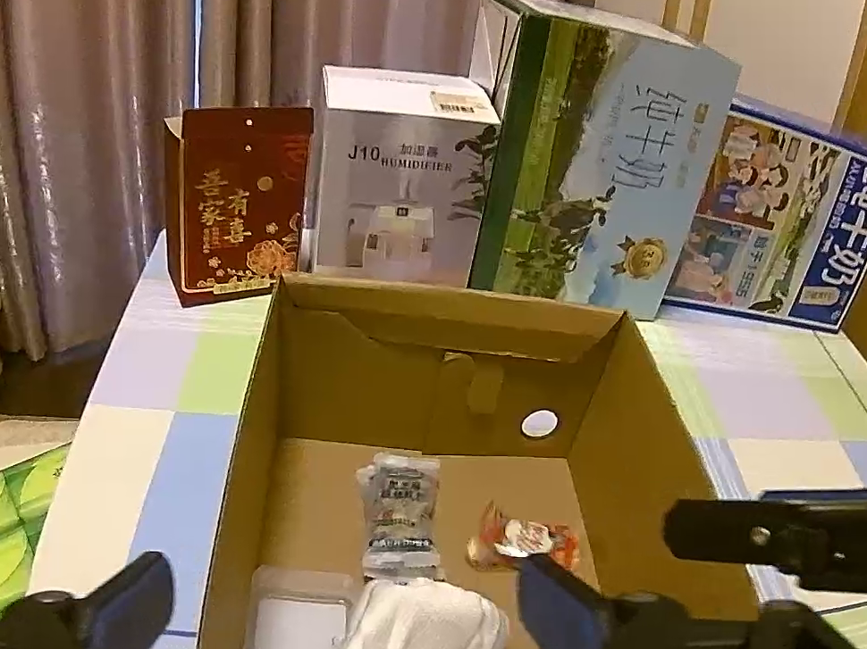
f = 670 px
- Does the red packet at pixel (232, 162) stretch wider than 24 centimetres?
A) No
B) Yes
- A
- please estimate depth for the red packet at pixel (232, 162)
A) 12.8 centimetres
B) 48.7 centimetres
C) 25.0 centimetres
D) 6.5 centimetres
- B
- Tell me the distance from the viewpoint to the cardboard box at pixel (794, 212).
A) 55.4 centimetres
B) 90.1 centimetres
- A
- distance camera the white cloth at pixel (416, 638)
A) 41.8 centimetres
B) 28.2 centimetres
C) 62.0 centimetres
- B
